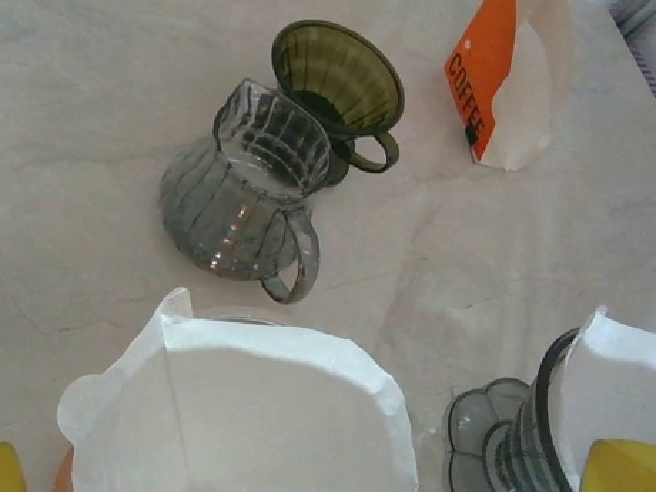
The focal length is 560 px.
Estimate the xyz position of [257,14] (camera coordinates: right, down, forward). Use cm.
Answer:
(-6.6, -21.5, 52.2)

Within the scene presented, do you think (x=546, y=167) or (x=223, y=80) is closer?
(x=223, y=80)

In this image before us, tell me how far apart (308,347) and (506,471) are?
15.0 cm

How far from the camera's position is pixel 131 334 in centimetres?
33.8

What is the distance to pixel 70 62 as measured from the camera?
0.409 metres

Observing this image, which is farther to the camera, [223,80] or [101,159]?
[223,80]

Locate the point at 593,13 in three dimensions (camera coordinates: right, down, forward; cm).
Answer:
(38.8, -34.0, 84.4)

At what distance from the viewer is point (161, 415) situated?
0.613ft

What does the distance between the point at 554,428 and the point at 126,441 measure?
160 millimetres

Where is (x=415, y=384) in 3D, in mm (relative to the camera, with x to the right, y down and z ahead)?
(64, 102, 414)

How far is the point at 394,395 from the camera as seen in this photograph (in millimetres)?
196

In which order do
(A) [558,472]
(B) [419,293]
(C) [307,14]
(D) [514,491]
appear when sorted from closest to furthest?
(A) [558,472]
(D) [514,491]
(B) [419,293]
(C) [307,14]

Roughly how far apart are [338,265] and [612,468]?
34.8 cm

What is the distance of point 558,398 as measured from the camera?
0.747 feet

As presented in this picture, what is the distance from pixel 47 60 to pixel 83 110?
0.049m

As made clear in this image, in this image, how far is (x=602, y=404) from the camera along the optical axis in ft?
0.878

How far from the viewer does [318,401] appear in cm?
19.9

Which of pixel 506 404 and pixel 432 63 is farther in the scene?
pixel 432 63

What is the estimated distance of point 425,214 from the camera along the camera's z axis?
1.637ft

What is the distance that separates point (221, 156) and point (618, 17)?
807mm

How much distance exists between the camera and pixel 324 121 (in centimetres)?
37.3

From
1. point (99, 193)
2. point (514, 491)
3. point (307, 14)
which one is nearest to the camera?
point (514, 491)

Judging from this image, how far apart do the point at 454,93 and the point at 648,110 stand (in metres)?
0.355
